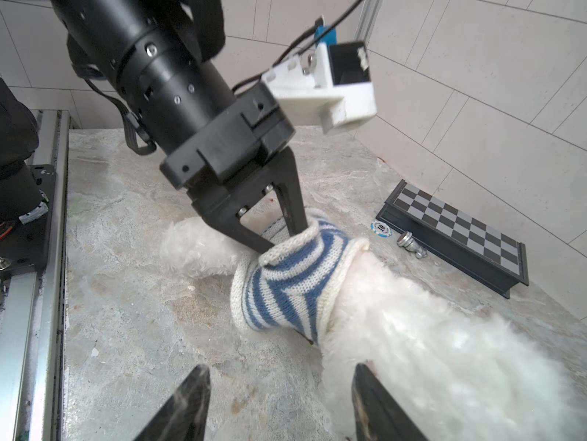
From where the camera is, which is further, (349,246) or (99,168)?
(99,168)

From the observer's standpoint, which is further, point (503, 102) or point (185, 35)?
point (503, 102)

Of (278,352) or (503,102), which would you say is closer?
(278,352)

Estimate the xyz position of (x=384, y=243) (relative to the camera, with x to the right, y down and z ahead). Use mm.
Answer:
(164, 41, 465)

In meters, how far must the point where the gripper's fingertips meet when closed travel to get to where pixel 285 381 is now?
0.20

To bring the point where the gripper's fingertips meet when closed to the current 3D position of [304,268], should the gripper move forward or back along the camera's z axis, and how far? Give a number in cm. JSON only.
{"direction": "forward", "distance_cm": 7.9}

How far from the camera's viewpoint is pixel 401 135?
0.71 metres

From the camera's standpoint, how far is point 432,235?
1.549 feet

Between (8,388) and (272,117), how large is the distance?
0.31 meters

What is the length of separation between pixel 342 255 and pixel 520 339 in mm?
99

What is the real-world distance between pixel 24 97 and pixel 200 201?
618 millimetres

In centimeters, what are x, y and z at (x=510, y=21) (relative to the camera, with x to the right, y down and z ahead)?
(39.1, -33.6, 51.1)

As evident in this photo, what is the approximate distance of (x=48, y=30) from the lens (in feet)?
1.44

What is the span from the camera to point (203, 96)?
13.7 centimetres

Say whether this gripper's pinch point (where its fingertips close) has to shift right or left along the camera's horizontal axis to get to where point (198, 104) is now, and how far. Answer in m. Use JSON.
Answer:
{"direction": "left", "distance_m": 0.044}

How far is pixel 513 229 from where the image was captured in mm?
536

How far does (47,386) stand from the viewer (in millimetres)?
197

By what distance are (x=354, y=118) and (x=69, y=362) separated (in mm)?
323

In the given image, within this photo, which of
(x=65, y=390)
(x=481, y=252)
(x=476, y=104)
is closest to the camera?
(x=65, y=390)

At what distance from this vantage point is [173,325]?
0.866 feet

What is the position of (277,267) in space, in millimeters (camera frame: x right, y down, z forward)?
(-12, 31, 168)

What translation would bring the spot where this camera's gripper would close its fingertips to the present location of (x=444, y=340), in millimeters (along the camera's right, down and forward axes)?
(89, 4, 46)

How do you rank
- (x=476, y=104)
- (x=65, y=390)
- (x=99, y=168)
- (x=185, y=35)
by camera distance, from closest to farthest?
(x=185, y=35)
(x=65, y=390)
(x=99, y=168)
(x=476, y=104)

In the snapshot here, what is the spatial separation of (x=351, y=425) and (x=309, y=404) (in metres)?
0.07

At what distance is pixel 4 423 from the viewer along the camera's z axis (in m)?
0.17

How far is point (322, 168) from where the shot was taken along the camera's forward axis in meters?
0.61

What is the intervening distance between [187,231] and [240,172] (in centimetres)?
12.3
